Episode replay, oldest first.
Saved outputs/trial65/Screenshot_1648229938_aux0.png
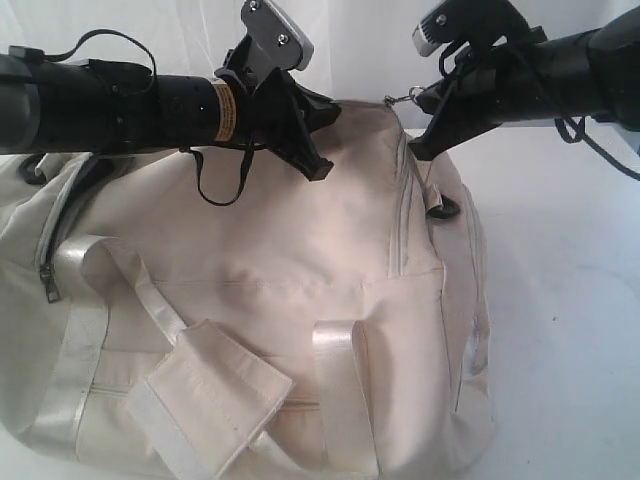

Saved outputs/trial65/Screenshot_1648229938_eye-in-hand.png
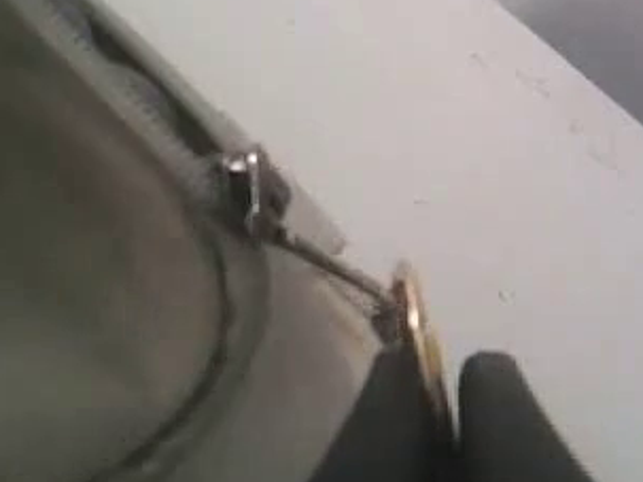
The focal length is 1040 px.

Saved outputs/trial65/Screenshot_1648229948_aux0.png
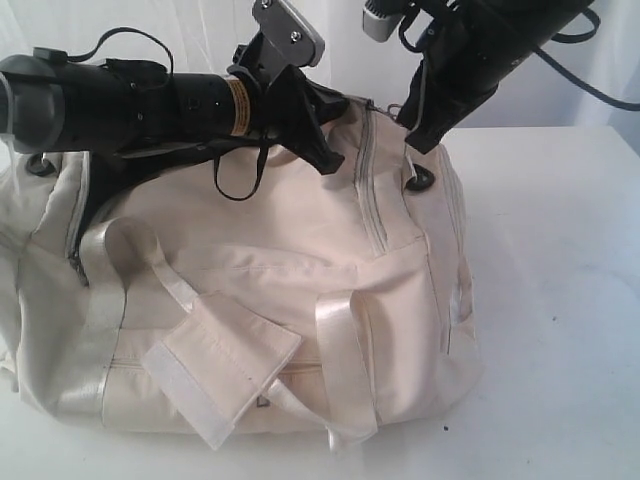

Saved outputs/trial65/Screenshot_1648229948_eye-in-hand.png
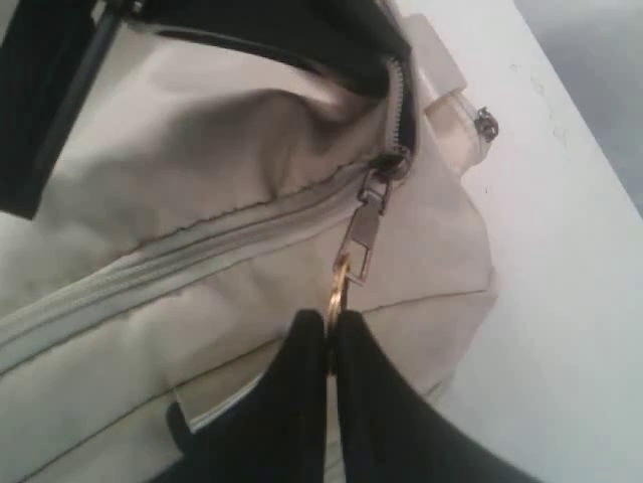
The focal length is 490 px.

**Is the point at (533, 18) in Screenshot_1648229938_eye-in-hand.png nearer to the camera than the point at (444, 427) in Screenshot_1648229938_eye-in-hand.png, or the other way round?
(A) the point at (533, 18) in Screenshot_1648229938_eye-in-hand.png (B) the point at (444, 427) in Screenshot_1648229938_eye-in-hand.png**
(B) the point at (444, 427) in Screenshot_1648229938_eye-in-hand.png

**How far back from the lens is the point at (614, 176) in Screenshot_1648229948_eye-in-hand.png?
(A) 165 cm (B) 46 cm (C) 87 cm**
(B) 46 cm

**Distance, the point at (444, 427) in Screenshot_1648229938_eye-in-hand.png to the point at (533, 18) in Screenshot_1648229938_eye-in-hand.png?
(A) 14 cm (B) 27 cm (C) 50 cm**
(C) 50 cm

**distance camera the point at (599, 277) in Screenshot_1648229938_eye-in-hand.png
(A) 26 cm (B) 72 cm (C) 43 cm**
(C) 43 cm

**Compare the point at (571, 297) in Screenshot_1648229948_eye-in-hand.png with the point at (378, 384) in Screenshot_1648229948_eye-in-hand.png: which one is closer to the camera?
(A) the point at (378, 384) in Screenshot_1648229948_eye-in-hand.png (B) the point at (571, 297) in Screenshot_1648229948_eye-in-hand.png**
(A) the point at (378, 384) in Screenshot_1648229948_eye-in-hand.png

